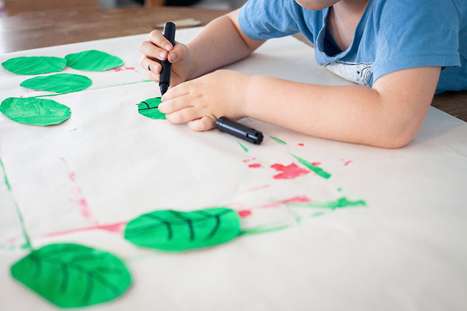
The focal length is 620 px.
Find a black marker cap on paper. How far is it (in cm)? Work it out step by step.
Pixel: (239, 130)
Edges: (216, 121), (262, 139)
Apparent span = √((262 - 216)² + (139 - 121)²) = 49 px
True span ≈ 5.1 cm
Depth = focal length · true span / apparent span = 620 · 5.1 / 49 = 64.5 cm
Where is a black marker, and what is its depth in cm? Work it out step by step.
Pixel: (166, 62)
Edges: (163, 94), (171, 21)
Apparent span = √((171 - 163)² + (94 - 21)²) = 73 px
True span ≈ 8.6 cm
Depth = focal length · true span / apparent span = 620 · 8.6 / 73 = 73.0 cm
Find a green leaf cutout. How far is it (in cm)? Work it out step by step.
Pixel: (73, 274)
Edges: (11, 268), (130, 280)
Apparent span = √((130 - 11)² + (280 - 268)²) = 120 px
True span ≈ 9.3 cm
Depth = focal length · true span / apparent span = 620 · 9.3 / 120 = 48.0 cm
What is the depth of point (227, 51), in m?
0.82
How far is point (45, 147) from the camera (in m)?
0.62
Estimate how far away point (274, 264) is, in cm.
49.9
